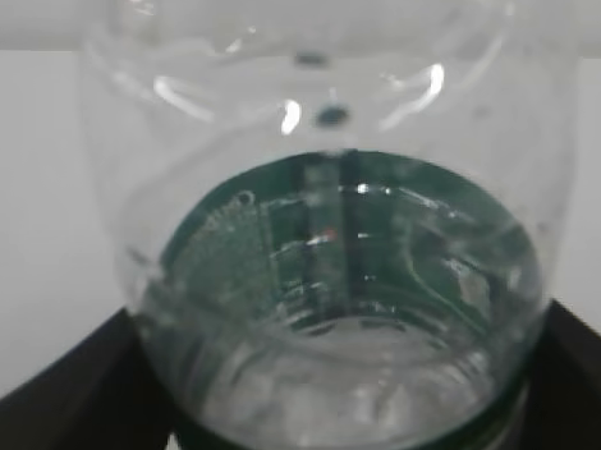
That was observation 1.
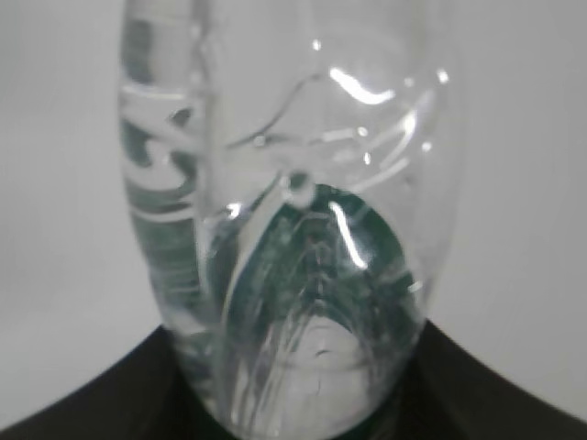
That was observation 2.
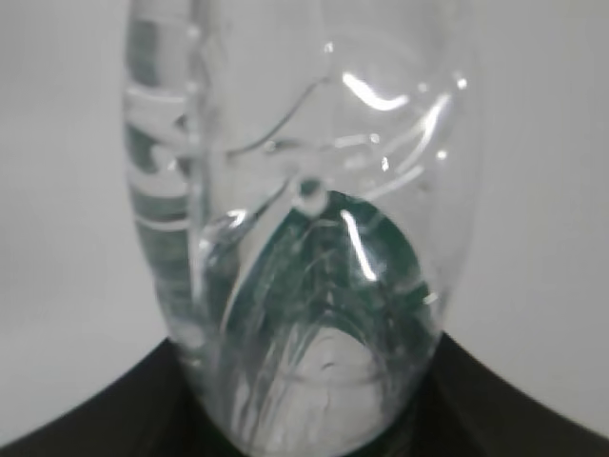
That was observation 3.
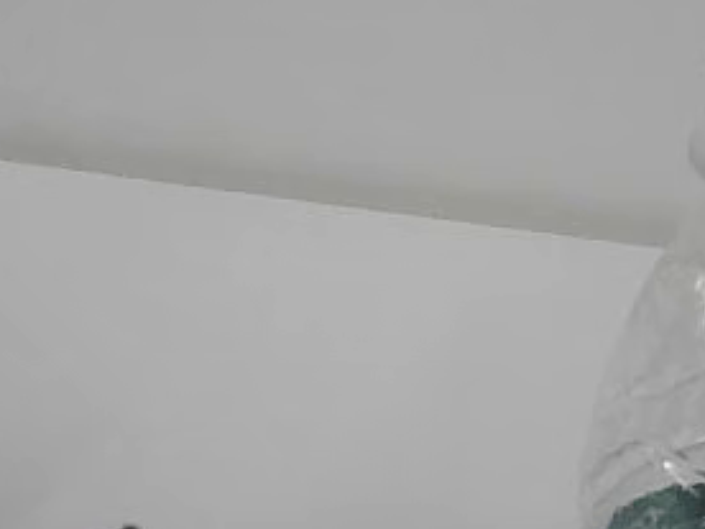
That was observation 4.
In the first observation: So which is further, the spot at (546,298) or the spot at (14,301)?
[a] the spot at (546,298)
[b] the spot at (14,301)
[b] the spot at (14,301)
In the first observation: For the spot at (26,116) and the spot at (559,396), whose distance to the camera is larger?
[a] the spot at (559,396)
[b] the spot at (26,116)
[b] the spot at (26,116)
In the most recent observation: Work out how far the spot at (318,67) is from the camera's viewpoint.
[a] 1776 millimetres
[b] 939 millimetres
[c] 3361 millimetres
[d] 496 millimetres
[d] 496 millimetres
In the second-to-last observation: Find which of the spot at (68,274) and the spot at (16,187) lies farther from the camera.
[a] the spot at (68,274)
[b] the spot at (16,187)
[a] the spot at (68,274)
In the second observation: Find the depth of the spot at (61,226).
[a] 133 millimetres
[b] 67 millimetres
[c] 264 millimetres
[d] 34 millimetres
[c] 264 millimetres
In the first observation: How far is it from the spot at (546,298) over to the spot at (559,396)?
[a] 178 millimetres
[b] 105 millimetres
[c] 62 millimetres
[b] 105 millimetres
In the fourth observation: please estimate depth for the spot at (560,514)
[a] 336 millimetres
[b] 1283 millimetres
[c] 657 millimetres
[a] 336 millimetres
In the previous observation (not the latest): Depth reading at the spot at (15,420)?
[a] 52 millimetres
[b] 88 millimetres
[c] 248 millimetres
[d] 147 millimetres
[c] 248 millimetres
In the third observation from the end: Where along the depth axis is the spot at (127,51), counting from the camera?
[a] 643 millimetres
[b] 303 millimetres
[b] 303 millimetres
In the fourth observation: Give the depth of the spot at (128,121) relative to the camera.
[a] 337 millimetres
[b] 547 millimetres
[b] 547 millimetres
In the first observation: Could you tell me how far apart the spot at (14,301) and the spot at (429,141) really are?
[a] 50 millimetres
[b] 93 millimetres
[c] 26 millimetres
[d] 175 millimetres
[d] 175 millimetres
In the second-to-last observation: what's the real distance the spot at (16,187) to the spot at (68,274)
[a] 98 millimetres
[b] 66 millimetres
[b] 66 millimetres
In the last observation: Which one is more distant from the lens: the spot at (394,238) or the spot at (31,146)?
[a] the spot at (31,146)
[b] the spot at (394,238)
[a] the spot at (31,146)
